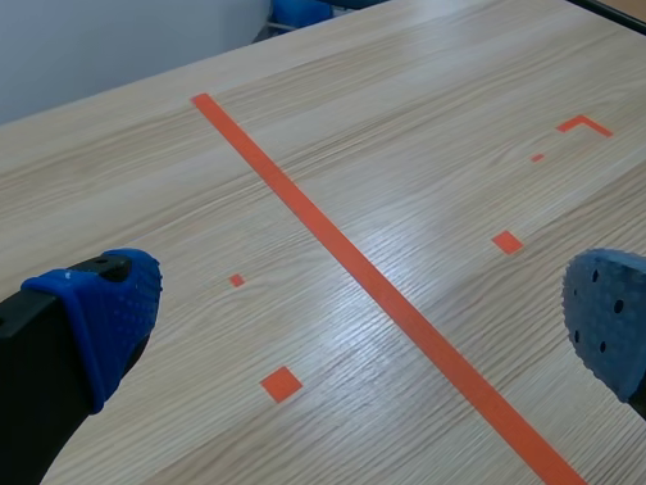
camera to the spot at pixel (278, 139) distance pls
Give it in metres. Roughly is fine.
Close to 0.49m.
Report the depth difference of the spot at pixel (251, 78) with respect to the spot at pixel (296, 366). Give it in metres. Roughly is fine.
About 0.22m further away.
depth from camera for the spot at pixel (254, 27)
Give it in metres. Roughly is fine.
Close to 1.73m.
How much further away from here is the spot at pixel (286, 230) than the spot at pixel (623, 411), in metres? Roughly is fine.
0.09m.
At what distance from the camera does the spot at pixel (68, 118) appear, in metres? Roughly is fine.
It's about 0.50m away.
